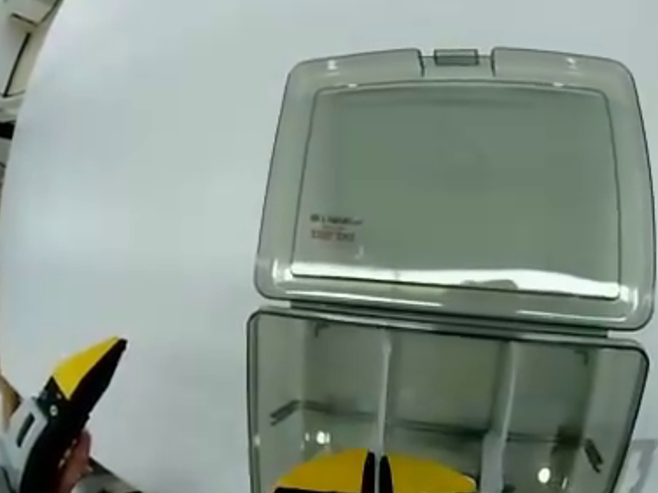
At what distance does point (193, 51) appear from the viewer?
256mm

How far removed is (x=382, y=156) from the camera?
0.517ft

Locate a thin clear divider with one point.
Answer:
[382,394]

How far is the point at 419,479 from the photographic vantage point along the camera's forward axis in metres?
0.08

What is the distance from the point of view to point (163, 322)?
241 millimetres

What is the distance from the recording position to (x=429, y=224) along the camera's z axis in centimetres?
14.6

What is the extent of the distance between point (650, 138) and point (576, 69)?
0.192 feet

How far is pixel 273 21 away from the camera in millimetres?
225

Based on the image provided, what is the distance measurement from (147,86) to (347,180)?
0.763ft

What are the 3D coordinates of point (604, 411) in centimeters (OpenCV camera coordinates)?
(11.4, 6.7, 11.1)

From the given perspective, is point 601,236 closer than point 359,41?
Yes

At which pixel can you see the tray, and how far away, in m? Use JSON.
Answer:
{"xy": [324, 383], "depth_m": 0.186}

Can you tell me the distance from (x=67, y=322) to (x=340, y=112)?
0.34m

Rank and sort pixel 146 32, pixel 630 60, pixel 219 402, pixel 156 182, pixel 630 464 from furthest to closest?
1. pixel 146 32
2. pixel 156 182
3. pixel 219 402
4. pixel 630 60
5. pixel 630 464

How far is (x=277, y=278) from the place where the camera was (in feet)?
0.53

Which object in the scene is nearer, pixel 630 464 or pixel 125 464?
pixel 630 464

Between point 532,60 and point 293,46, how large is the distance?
0.484ft

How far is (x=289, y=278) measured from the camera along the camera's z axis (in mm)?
161

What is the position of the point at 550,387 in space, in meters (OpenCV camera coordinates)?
(0.102, 0.064, 0.140)
